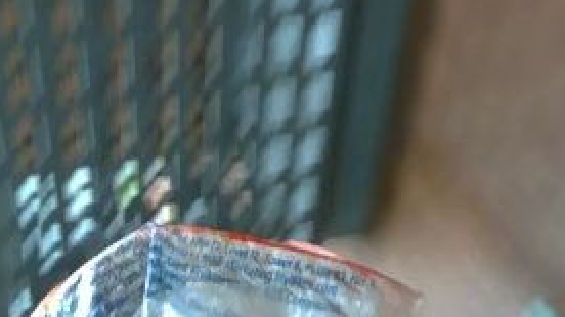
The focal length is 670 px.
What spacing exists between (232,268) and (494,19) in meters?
0.253

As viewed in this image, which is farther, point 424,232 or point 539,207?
point 424,232

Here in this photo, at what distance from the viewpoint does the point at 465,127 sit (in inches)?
13.29

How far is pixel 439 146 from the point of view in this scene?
36.2cm

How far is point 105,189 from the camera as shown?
34.8 centimetres

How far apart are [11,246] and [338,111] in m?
0.197

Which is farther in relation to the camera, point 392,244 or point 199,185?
point 392,244

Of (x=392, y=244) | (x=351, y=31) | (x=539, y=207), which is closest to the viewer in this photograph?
(x=539, y=207)

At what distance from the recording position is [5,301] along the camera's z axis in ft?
1.188

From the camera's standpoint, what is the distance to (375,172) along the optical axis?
432mm

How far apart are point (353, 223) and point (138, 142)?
170 mm

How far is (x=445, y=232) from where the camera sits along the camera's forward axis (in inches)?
14.49

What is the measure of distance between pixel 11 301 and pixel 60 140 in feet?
0.357

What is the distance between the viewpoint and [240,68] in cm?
34.2

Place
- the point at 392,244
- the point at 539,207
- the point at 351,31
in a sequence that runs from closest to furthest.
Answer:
the point at 539,207 < the point at 351,31 < the point at 392,244

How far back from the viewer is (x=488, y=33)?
1.021ft

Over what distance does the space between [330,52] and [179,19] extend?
90 mm

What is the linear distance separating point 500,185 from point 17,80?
0.746ft

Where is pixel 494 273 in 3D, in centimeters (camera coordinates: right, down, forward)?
(9.9, 5.4, 33.2)

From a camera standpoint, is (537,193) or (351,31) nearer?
(537,193)

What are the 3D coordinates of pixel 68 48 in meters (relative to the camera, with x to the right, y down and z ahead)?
(-0.100, -0.051, 0.297)

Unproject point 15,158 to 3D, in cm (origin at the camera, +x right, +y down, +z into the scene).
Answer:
(-13.3, 0.0, 31.7)

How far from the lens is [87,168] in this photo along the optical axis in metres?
0.336
